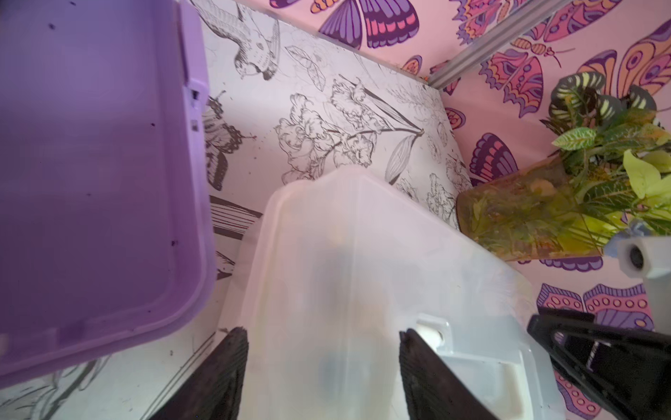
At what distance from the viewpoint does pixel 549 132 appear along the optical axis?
19.37 inches

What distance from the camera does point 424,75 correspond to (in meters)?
0.590

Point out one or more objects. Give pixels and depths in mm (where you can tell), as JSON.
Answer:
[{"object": "purple toolbox", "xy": [89, 164], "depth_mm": 146}, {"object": "potted plant", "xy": [584, 183], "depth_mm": 354}, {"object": "lid", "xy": [347, 255]}]

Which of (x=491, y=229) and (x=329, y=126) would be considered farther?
(x=491, y=229)

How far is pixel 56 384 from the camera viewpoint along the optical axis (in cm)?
11.7

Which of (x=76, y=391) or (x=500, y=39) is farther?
(x=500, y=39)

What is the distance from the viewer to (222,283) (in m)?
0.180

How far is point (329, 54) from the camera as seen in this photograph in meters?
0.352

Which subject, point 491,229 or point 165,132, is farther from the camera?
point 491,229

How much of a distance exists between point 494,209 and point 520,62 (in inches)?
12.34

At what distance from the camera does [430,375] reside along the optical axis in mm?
75

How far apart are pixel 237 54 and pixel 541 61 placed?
580 mm

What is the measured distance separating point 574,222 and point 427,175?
212 mm

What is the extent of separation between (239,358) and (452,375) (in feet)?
0.216

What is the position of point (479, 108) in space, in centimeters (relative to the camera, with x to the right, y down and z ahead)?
(33.7, -22.4, 57.1)

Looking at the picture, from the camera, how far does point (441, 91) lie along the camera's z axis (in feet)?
2.037

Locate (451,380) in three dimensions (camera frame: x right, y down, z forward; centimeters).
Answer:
(3.3, 4.6, 7.1)

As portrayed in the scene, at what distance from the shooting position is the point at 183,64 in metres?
0.125
